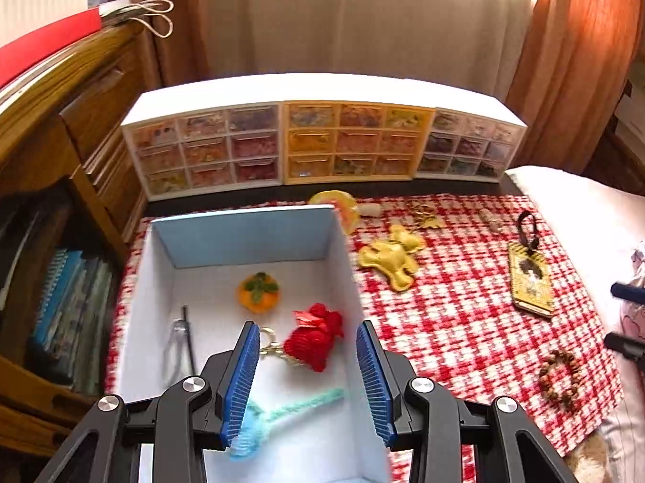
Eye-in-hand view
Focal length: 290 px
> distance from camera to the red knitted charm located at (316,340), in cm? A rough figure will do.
21
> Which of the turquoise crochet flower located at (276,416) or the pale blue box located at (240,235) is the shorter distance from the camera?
turquoise crochet flower
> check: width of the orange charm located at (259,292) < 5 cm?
yep
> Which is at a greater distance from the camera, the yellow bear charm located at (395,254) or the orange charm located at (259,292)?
yellow bear charm
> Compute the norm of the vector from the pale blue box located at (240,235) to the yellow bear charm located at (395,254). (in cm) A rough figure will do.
15
